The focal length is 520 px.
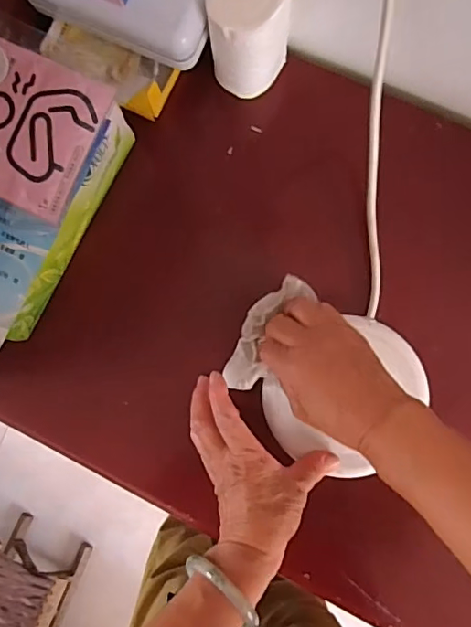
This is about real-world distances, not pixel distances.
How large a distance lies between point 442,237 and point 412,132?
0.102 m

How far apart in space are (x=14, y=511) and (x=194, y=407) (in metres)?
0.987

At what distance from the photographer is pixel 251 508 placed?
421 millimetres

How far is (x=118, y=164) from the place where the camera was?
49.6 centimetres

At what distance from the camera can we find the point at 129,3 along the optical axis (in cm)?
42.2

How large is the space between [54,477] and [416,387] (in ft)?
3.260

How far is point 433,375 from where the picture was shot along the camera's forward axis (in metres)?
0.490

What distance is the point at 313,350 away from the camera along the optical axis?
419 millimetres

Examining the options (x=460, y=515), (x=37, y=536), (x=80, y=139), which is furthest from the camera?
(x=37, y=536)

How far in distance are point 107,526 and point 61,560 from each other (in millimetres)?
128

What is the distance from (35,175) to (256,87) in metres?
0.226

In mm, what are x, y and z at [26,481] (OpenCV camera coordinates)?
(-502, 404, 1216)

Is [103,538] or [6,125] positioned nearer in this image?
[6,125]

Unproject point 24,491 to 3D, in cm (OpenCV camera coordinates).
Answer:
(-50.9, 42.9, 121.7)

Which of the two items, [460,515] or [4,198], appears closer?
[460,515]

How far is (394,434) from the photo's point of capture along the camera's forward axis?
379mm

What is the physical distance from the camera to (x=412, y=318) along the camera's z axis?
19.54 inches

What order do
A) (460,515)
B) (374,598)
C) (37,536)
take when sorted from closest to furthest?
(460,515) → (374,598) → (37,536)

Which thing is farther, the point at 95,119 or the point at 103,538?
the point at 103,538

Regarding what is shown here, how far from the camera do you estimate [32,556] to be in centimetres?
118.6

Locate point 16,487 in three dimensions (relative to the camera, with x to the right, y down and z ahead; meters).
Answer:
(-0.527, 0.421, 1.217)

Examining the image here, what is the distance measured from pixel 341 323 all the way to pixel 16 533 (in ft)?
3.601

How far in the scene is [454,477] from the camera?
1.140ft
